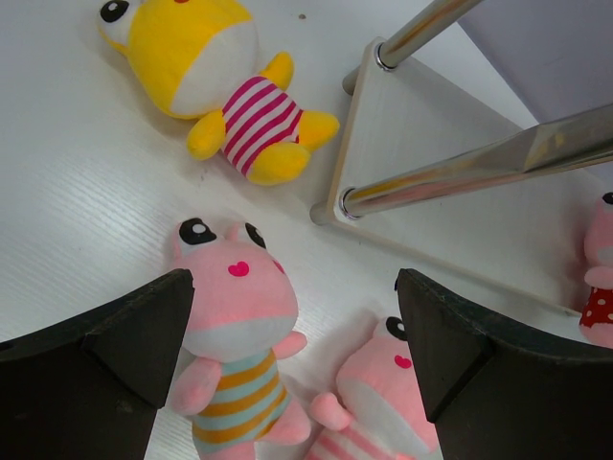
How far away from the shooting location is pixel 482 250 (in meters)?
0.408

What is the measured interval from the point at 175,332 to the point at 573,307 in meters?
0.522

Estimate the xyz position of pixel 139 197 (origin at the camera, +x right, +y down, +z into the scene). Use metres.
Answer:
(-0.147, -0.032, 0.322)

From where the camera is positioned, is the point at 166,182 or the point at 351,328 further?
the point at 351,328

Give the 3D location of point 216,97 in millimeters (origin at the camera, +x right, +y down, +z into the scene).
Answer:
(-74, -111, 300)

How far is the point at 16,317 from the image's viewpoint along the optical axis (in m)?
0.277

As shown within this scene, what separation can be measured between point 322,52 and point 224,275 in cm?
28.7

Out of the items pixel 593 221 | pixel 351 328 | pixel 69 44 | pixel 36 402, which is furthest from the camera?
pixel 593 221

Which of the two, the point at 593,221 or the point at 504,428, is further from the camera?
the point at 593,221

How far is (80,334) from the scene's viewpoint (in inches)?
3.26

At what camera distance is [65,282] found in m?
0.293

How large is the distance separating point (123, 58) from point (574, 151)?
34.5cm

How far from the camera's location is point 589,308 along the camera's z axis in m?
0.455

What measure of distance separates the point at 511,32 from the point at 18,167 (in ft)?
1.963

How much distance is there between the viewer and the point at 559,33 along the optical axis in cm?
48.4

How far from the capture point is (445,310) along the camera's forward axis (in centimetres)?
10.0

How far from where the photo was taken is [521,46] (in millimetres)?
521
